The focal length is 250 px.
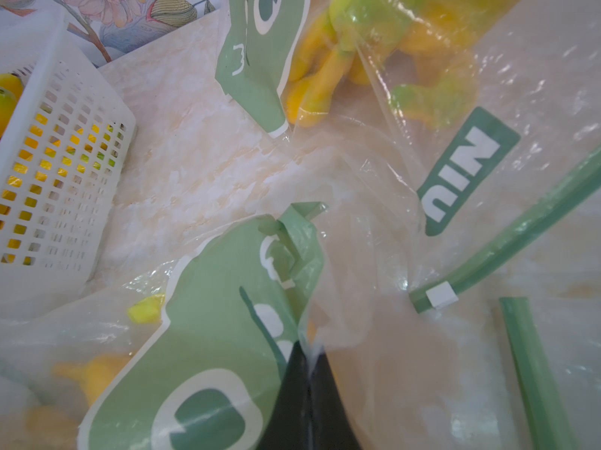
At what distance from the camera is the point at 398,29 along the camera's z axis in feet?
0.373

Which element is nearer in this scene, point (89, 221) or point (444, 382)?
point (444, 382)

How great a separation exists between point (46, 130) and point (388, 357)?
0.304 meters

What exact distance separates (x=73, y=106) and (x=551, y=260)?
379mm

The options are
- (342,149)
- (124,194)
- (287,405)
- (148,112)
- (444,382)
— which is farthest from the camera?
(148,112)

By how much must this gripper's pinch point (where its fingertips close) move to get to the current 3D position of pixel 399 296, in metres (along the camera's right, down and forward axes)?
(0.059, -0.004, 0.066)

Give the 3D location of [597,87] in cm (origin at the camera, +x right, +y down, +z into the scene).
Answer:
(19.1, -8.2, 14.9)

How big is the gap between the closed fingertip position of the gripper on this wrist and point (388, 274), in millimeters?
92

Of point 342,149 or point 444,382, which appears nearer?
point 444,382

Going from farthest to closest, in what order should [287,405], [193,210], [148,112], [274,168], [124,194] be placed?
[148,112] > [124,194] > [193,210] > [274,168] > [287,405]

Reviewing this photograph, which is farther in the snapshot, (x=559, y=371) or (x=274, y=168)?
(x=274, y=168)

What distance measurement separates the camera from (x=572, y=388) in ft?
0.406

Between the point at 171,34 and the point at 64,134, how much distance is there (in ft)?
0.706

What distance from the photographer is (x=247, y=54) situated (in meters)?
0.203

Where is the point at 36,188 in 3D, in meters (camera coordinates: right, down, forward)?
(-0.214, -0.028, 0.216)

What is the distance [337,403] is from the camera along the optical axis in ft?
0.219

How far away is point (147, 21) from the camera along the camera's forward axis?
1.233 ft

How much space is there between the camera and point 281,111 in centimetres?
19.7

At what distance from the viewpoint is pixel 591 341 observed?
0.409 feet

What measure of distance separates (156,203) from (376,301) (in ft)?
0.768

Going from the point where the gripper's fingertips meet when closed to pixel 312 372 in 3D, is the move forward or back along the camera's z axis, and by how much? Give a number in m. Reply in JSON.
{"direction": "back", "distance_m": 0.019}

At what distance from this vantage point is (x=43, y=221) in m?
0.221

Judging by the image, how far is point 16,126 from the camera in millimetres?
187

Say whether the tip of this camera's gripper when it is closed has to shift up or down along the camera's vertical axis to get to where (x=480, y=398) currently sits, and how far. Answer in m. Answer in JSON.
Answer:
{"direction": "down", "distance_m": 0.041}

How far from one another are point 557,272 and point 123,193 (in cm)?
38.1

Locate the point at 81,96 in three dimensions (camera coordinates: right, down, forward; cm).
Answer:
(-20.4, -11.3, 24.2)

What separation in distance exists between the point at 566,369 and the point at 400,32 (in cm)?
18.0
